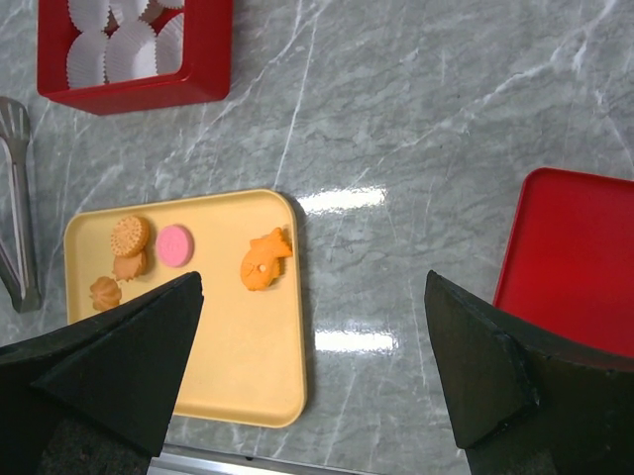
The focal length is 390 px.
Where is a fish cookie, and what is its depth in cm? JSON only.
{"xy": [261, 262], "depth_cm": 35.5}
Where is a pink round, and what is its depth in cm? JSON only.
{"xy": [174, 241], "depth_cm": 40.5}
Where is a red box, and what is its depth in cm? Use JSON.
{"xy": [203, 78], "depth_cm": 35.4}
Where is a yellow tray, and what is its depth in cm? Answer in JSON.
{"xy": [245, 373], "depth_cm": 37.9}
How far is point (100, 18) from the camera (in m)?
0.423
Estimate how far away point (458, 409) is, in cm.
11.1
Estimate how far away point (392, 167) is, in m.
0.330
